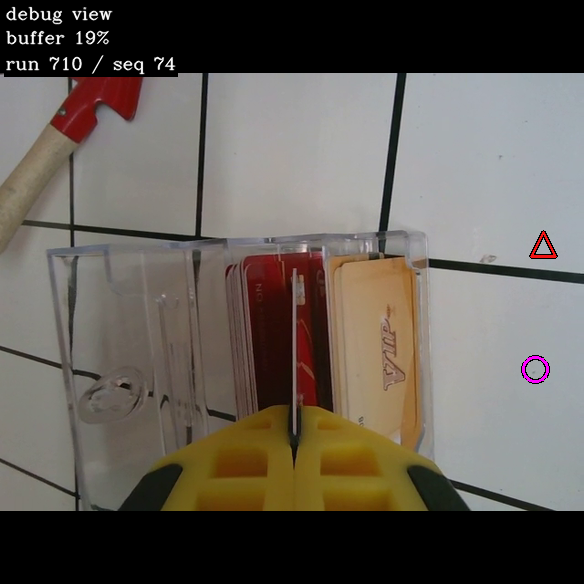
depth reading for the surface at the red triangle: 14.1 centimetres
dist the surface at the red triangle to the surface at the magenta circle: 5.1 centimetres
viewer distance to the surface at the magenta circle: 14.7 centimetres
